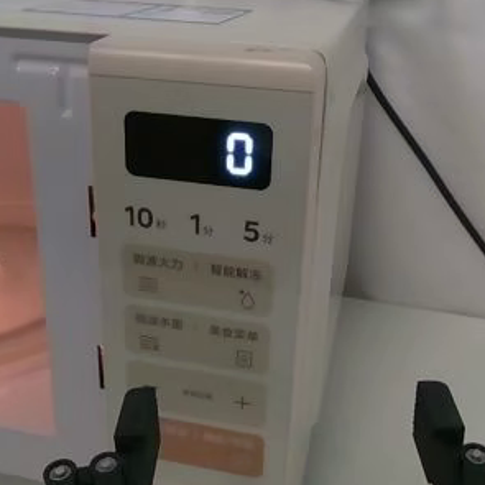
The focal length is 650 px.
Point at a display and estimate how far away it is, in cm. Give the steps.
Pixel: (211, 152)
Edges: (126, 142), (272, 157)
Size in the image = √((272 - 126)² + (157 - 142)²) = 147 px
Actual size ≈ 5.1 cm
Depth = focal length × actual size / size in the image = 650 × 5.1 / 147 = 22.6 cm
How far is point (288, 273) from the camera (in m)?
0.231
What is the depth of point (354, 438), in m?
0.407
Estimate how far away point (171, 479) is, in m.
0.278
